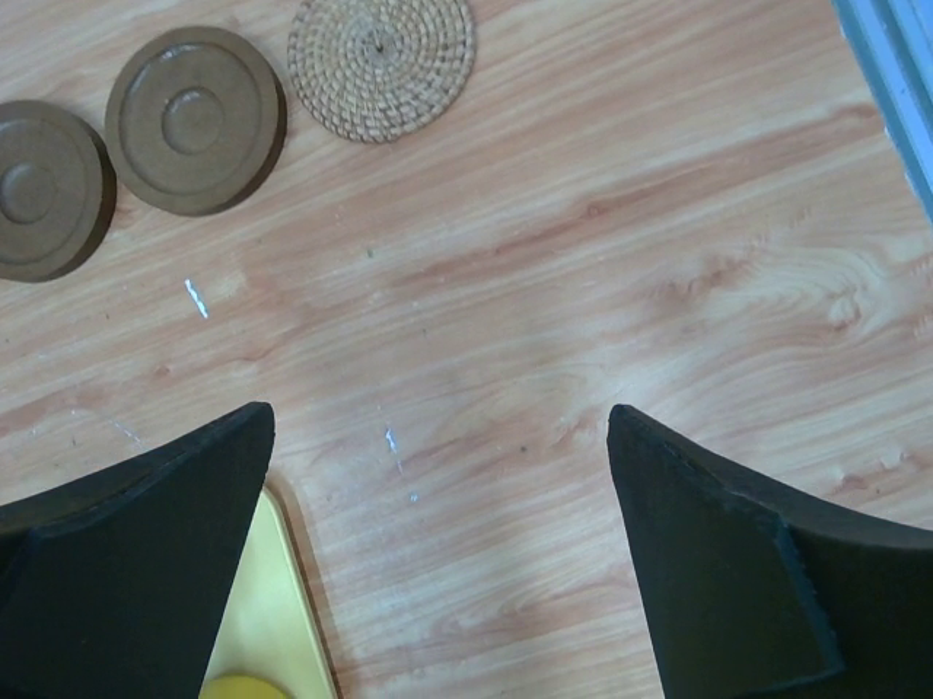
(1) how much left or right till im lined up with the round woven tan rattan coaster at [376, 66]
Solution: Close to 4.2 cm left.
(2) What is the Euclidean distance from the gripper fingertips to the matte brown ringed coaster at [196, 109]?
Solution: 27.9 cm, roughly.
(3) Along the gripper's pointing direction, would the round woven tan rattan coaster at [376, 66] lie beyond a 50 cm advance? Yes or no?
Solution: no
